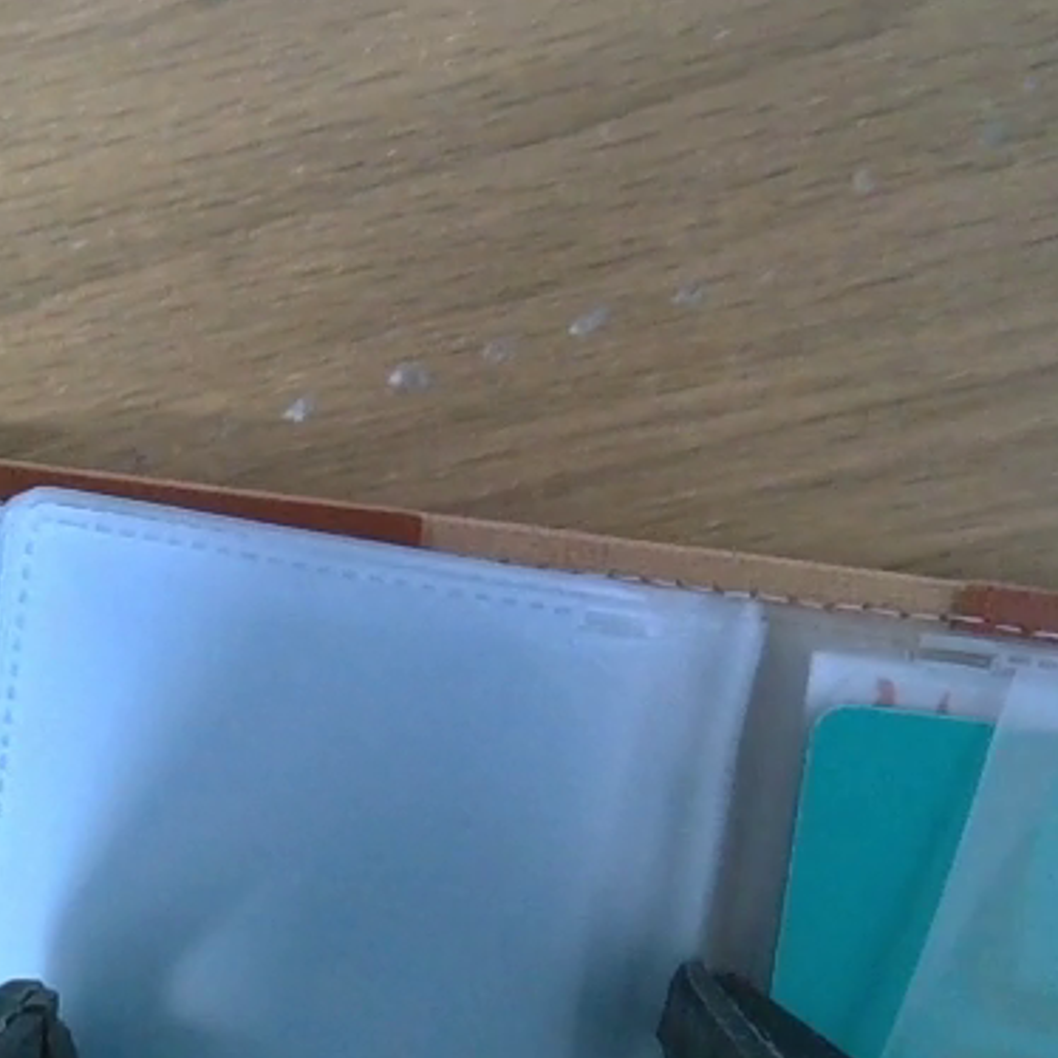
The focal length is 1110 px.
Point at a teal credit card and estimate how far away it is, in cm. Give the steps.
Location: (886, 773)
Edge pixels: (792, 853), (941, 899)
Span in the image = √((941 − 792)² + (899 − 853)²) = 156 px
Physical span ≈ 1.3 cm
Distance = focal length × physical span ÷ span in the image = 1110 × 1.3 ÷ 156 = 9.2 cm
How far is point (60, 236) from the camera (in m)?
0.10
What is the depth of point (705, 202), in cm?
9.2
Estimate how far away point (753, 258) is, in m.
0.09
